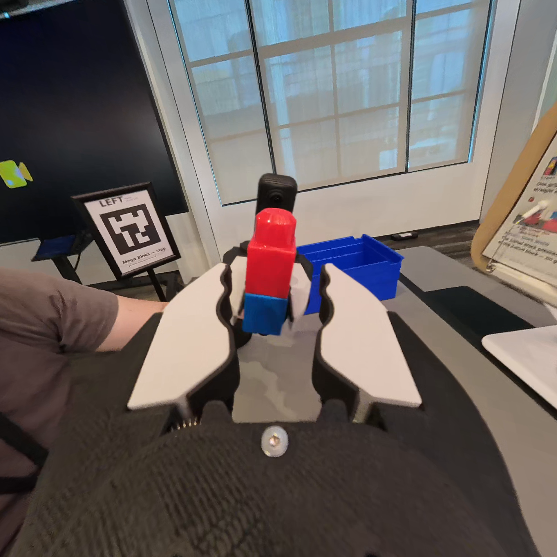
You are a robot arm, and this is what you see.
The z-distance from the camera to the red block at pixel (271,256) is 15.2cm.
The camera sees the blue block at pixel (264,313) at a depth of 17.5cm.
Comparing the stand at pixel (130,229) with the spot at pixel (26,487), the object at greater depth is the stand at pixel (130,229).
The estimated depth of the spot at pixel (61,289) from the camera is 36.7cm.
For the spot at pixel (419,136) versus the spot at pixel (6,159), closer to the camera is the spot at pixel (6,159).
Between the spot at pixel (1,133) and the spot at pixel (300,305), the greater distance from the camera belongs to the spot at pixel (1,133).
